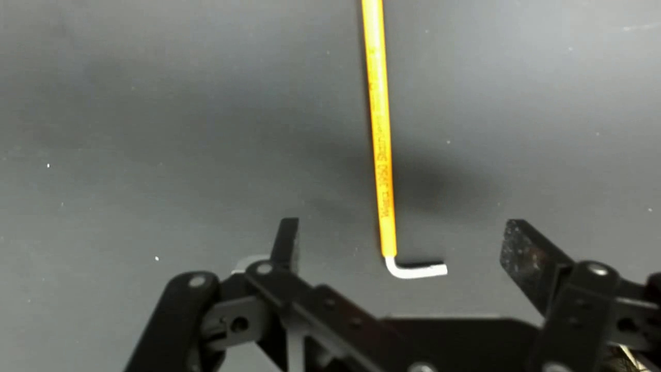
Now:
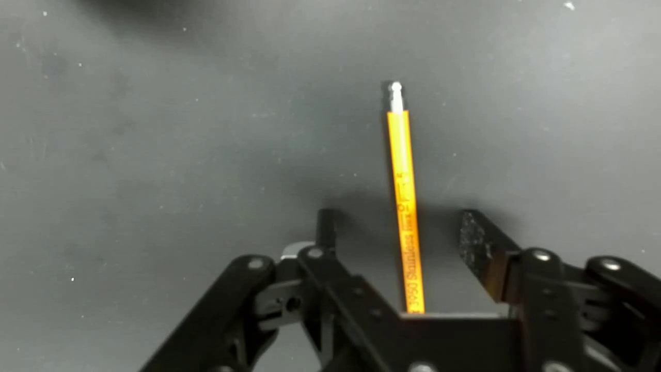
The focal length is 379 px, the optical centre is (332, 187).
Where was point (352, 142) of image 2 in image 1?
[326, 18]
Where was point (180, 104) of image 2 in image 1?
out of view
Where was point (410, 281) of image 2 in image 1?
[380, 164]
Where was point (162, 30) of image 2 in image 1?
out of view
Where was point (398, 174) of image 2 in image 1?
[371, 53]
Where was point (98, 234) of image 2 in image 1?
[70, 118]
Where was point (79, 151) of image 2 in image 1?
[40, 24]
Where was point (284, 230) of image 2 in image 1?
[259, 114]
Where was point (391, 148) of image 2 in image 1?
[365, 24]
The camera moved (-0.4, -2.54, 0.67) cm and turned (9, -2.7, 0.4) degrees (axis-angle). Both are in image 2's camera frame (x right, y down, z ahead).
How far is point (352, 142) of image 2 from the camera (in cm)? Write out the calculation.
Match in image 1: (326, 18)
Lens distortion: small
Corrected for the turn = (326, 18) rotated by (-9, 2.7, -0.4) degrees = (343, 85)
Parallax in y = 85 - 142 = -57 px
Pixels from centre = 85 - 187 = -102 px
Depth = (focal length × move down - pixels from centre × move ahead) / parallax = (379 × (-2.54) - (-102) × 0.67) / (-57) = (-962.66 - (-68.34)) / (-57) = -894.32 / (-57) = 15.7 cm
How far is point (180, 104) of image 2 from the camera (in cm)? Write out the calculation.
Match in image 1: out of view, so can't triangulate
Depth by eye ≈ 15.9 cm
